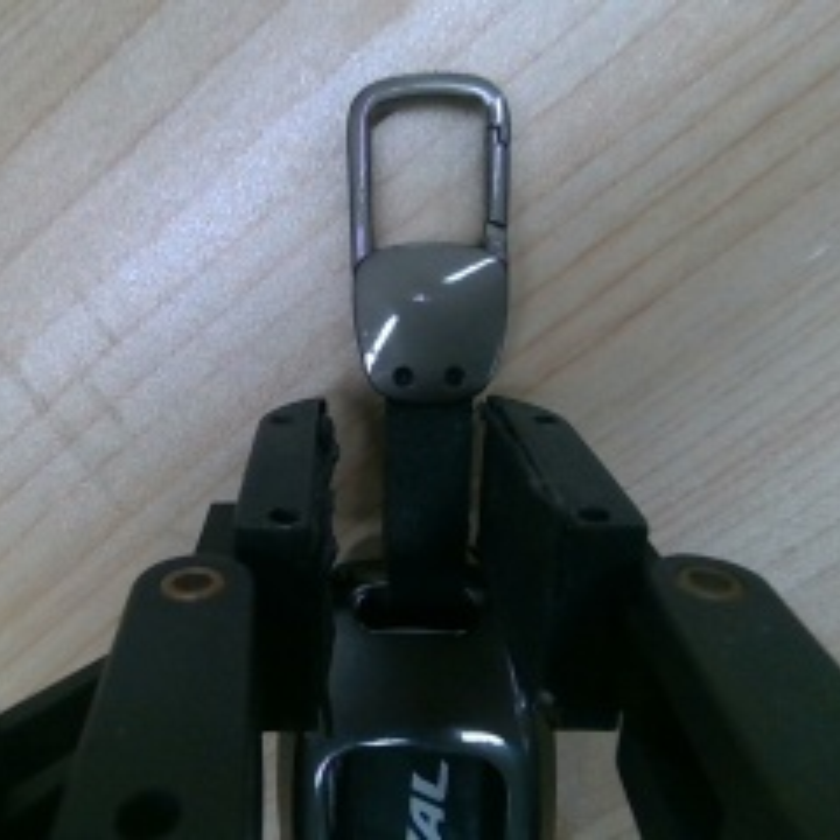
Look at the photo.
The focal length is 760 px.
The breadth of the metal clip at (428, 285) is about 21 mm.
